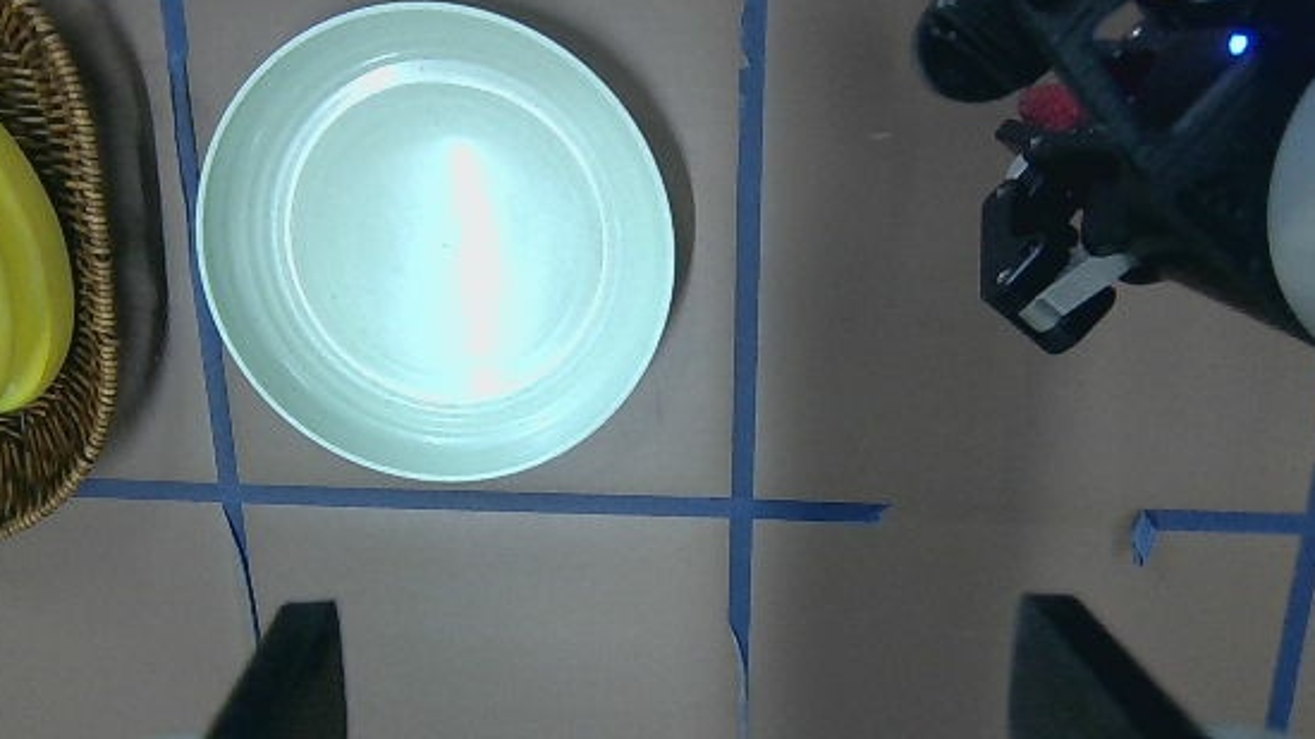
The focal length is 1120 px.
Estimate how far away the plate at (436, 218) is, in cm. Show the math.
True size ≈ 19.7 cm
Edge pixels: (435, 3), (435, 479)
Size in the image = 479 - 3 = 476 px
Depth = focal length * true size / size in the image = 1120 * 19.7 / 476 = 46.4 cm
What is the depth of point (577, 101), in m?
0.436
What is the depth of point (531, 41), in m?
0.424
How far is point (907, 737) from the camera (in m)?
0.525
